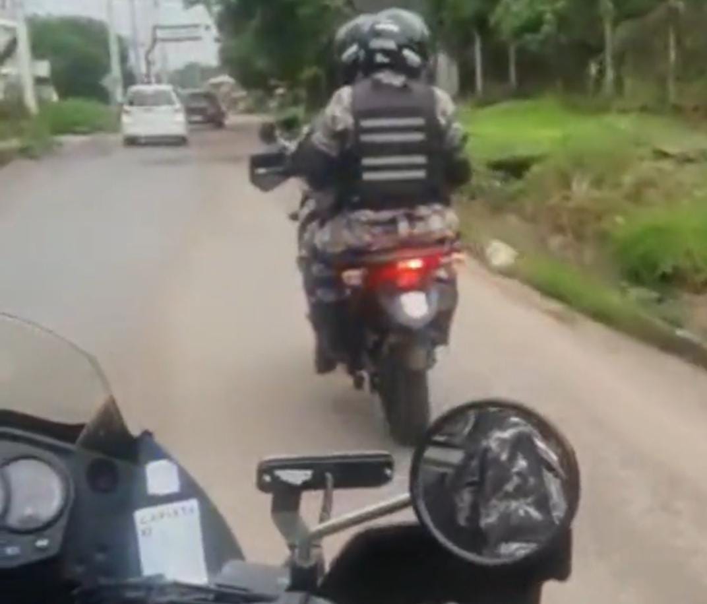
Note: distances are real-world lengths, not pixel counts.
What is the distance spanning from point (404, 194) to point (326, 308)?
69 cm

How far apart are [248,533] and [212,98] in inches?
2098

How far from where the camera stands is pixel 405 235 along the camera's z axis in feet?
25.1

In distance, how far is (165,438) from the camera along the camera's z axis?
323 inches

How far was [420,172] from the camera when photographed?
7785mm

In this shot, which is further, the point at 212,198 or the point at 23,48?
the point at 23,48

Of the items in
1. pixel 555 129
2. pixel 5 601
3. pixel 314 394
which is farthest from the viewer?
pixel 555 129

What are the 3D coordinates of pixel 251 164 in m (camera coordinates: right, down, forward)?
(-0.46, -0.63, 8.45)

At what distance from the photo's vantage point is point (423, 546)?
3076mm

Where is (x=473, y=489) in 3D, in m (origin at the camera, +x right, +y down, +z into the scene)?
(0.18, 0.28, 2.81)

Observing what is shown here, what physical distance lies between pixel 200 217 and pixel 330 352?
13.0 m

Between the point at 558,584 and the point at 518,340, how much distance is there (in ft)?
18.1

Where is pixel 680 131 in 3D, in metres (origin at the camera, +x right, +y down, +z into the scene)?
(3.90, -2.04, 22.12)

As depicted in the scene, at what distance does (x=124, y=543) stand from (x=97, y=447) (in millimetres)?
208

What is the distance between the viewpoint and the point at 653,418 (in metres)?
8.89

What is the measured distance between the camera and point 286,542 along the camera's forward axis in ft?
9.89

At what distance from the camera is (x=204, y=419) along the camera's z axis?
866cm

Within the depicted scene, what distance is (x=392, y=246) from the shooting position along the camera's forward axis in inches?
301

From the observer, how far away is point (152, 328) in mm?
11961

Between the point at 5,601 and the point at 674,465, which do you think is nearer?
the point at 5,601

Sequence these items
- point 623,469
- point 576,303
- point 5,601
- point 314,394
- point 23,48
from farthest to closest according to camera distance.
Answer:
point 23,48 > point 576,303 > point 314,394 > point 623,469 > point 5,601

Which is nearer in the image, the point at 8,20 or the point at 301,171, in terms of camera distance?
the point at 301,171

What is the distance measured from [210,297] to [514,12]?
22.7 metres
